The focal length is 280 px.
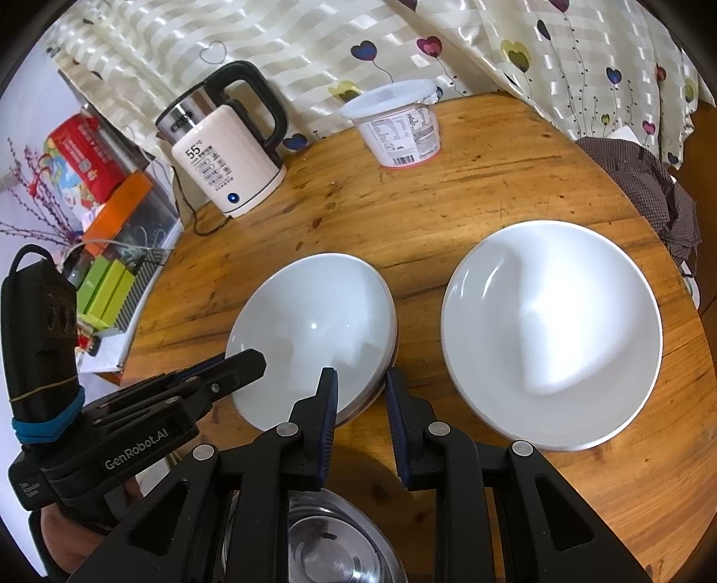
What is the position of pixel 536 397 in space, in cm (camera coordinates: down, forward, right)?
(4.7, 11.4, 9.2)

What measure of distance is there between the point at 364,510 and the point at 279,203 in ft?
1.290

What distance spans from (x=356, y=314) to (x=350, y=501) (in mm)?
122

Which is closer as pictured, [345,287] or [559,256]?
[559,256]

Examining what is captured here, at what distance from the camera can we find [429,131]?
0.855 ft

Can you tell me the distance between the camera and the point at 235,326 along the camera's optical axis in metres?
0.174

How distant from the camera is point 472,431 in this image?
0.137 metres

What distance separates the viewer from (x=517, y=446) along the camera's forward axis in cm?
6.5

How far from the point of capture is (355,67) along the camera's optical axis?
381mm

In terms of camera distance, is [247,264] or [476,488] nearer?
[476,488]

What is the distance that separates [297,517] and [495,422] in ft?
0.477

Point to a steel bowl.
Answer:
(327, 543)

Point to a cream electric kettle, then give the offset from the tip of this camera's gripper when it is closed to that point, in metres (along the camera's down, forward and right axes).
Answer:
(229,162), offset (-0.258, 0.224, -0.201)

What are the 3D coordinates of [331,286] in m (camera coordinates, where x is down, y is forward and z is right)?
(-0.012, 0.178, -0.017)

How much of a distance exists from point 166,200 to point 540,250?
88.4cm

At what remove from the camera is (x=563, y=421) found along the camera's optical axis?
81 mm

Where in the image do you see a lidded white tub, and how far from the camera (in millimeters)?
(399, 126), 247 millimeters

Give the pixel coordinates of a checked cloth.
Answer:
[650,193]

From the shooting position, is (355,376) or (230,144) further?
(230,144)

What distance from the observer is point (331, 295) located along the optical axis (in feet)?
0.591

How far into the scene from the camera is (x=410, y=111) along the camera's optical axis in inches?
9.14
